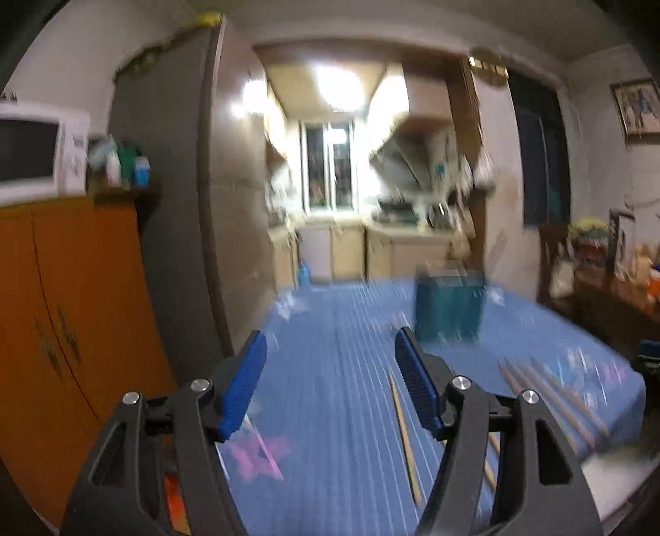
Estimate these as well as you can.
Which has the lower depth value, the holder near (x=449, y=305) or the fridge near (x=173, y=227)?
holder
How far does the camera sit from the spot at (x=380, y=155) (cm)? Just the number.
263.6
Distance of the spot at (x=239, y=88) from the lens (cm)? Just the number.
76.6
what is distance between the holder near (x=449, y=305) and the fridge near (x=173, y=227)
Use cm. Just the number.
82.6
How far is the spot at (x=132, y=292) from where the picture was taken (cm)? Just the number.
60.9
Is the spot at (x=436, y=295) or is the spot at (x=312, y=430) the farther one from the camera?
spot at (x=436, y=295)
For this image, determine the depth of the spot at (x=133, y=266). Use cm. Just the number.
62.0
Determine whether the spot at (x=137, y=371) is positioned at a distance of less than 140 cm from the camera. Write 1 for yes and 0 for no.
1
